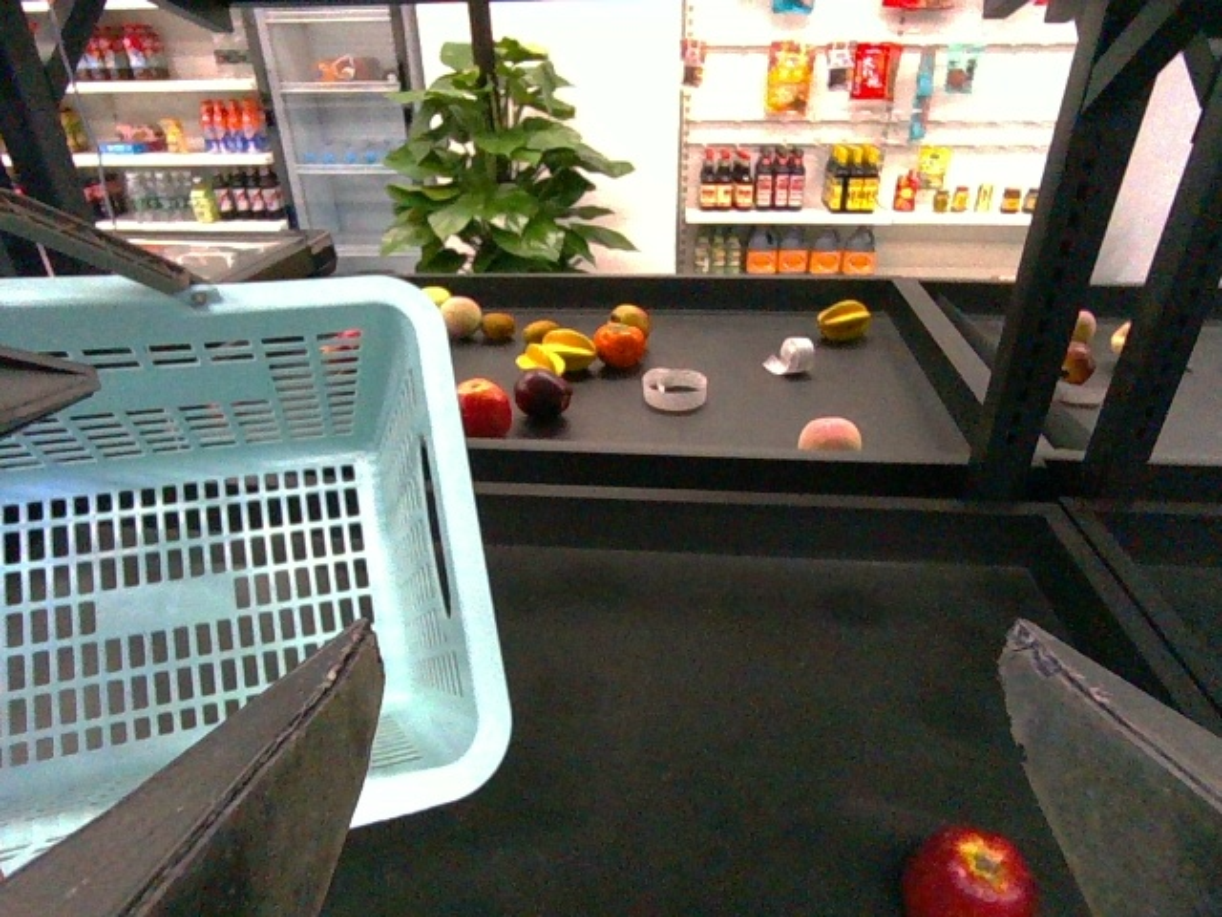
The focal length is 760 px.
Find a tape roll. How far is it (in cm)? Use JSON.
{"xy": [673, 390], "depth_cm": 115.9}
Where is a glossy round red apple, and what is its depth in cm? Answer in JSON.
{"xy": [541, 392], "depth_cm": 108.7}
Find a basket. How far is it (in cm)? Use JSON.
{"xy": [210, 514], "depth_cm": 53.1}
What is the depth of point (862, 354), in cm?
126.9
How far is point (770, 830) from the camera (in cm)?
54.6
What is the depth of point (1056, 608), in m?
0.730
